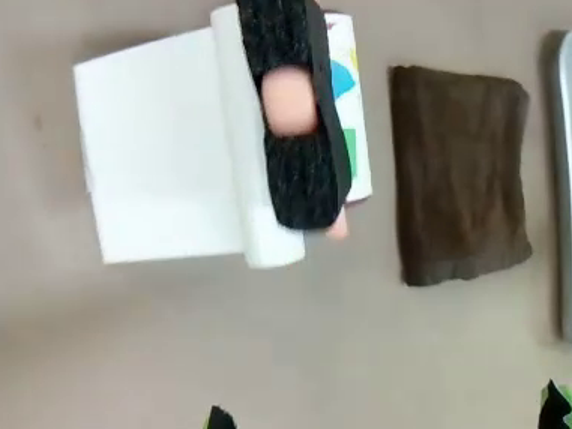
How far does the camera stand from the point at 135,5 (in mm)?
278

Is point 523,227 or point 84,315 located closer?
point 84,315

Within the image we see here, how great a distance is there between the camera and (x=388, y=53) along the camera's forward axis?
378mm

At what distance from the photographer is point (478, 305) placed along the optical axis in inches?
17.86

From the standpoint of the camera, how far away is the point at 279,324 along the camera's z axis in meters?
0.340

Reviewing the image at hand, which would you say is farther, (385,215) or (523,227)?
(523,227)

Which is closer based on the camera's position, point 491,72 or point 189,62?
point 189,62

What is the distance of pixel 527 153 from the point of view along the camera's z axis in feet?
1.588

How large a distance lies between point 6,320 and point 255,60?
0.189 metres

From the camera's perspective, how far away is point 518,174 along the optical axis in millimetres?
462

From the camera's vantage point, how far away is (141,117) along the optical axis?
252 millimetres

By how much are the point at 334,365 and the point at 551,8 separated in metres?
0.434

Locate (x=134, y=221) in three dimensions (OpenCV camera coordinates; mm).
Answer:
(-76, 2, 265)

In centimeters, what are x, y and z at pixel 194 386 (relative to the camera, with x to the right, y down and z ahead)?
(-5.6, 10.1, 30.8)

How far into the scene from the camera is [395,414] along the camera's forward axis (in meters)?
0.404

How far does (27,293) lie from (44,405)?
6.1 cm

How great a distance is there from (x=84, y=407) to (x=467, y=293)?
0.321 metres

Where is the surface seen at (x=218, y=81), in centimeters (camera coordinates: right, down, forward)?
(-3.0, -5.8, 23.0)

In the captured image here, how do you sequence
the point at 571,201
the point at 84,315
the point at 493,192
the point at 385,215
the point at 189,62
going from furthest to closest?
the point at 571,201, the point at 493,192, the point at 385,215, the point at 84,315, the point at 189,62

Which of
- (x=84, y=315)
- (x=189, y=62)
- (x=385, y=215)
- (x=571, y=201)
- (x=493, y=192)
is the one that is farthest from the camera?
(x=571, y=201)

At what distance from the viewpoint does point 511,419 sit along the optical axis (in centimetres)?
50.1

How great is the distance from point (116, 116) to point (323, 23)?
0.131 m
